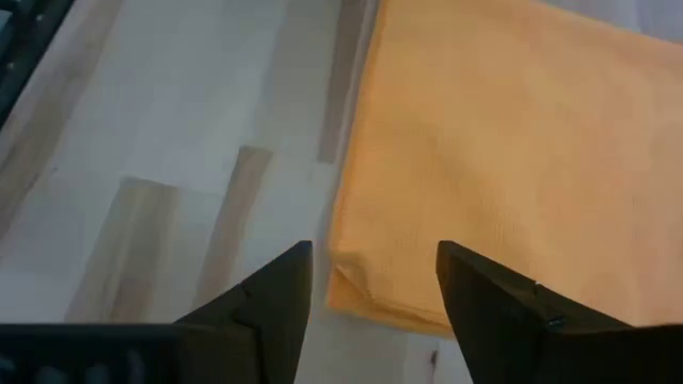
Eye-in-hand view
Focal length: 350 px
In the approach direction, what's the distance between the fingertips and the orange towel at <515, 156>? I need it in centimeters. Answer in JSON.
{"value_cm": 7.8}
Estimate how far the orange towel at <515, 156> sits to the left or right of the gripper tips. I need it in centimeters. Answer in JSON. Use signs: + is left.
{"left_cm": -7.9}
